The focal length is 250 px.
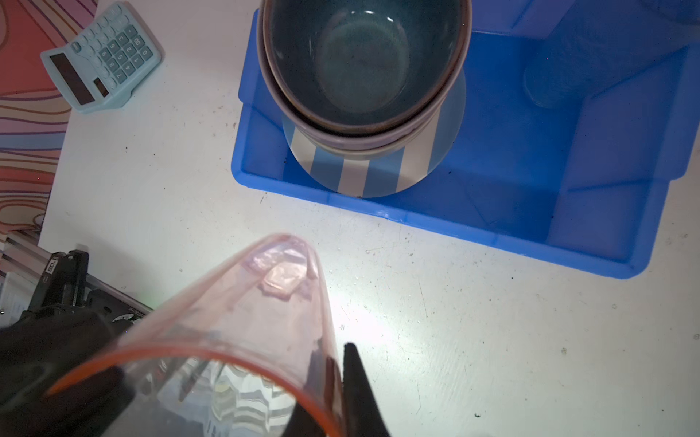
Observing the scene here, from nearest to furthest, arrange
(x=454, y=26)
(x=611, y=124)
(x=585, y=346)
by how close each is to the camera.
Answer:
(x=454, y=26) < (x=611, y=124) < (x=585, y=346)

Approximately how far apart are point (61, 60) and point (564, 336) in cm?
77.4

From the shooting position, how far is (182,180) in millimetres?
374

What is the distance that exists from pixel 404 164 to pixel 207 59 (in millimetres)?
328

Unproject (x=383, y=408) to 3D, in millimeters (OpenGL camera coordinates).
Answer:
(62, -234, -318)

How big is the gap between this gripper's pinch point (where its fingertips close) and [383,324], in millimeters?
246

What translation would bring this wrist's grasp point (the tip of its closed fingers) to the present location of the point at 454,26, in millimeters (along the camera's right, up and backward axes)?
(82, 173, -73)

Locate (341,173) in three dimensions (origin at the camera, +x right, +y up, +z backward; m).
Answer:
(0.006, 0.047, -0.280)

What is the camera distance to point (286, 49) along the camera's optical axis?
191mm

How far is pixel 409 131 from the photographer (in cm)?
18.2

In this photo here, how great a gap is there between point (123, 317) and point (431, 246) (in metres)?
0.46

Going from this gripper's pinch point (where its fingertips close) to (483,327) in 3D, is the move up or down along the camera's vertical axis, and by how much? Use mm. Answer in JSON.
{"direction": "down", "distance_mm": 75}

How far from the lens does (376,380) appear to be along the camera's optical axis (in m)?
0.32

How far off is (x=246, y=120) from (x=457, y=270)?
29.0 cm

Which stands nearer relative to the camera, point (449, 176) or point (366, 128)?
point (366, 128)

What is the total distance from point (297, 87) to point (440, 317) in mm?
289

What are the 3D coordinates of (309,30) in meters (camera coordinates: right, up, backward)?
(-0.022, 0.148, -0.208)

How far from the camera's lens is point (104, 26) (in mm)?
376

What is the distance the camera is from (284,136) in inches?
12.49

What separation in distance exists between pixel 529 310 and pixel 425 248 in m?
0.13

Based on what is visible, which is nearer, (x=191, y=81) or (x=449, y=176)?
(x=449, y=176)

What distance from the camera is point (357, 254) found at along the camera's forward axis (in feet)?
1.06

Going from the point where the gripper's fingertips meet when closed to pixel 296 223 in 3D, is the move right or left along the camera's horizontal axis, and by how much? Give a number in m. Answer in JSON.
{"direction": "left", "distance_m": 0.053}

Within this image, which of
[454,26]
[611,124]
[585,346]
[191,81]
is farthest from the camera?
[191,81]

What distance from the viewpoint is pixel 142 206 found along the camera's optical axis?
38.8cm

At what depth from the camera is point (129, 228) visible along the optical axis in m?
0.39

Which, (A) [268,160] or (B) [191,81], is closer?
(A) [268,160]
